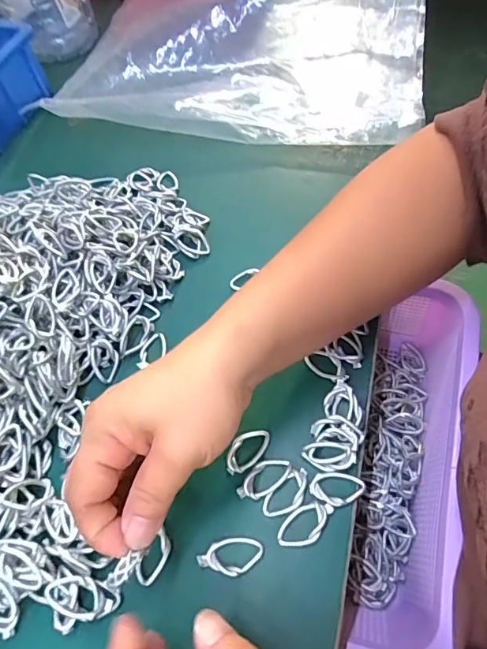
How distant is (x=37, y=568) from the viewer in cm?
26.2

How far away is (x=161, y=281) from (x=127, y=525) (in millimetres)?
191

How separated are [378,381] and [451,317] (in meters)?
0.082

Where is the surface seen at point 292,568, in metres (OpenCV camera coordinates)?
(0.028, 0.136, 0.258)

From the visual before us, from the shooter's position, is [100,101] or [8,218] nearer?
[8,218]

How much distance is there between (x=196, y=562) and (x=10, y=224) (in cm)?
28.4

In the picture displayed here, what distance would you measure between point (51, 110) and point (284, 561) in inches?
17.58

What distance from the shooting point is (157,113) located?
1.468 feet

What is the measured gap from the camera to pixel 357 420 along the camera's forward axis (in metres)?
0.293

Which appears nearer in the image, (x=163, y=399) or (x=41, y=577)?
(x=163, y=399)

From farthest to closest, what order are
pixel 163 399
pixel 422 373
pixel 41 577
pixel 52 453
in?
pixel 422 373
pixel 52 453
pixel 41 577
pixel 163 399

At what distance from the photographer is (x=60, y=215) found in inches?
14.59

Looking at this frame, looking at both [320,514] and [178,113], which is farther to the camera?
[178,113]

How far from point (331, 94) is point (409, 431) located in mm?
335

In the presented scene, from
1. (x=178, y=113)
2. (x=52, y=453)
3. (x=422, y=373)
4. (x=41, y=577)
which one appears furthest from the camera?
(x=178, y=113)

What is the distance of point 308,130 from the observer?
43.2 cm

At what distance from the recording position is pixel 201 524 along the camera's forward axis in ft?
0.911

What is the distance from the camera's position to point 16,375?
307 mm

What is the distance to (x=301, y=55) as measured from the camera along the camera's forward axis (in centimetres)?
47.9

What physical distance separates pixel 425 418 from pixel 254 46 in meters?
0.437

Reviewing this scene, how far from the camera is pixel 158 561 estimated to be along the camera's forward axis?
271 mm

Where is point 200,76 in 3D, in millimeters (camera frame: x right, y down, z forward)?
(-49, -281, 502)

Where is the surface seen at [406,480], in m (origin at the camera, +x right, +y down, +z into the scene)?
(0.126, 0.120, 0.350)
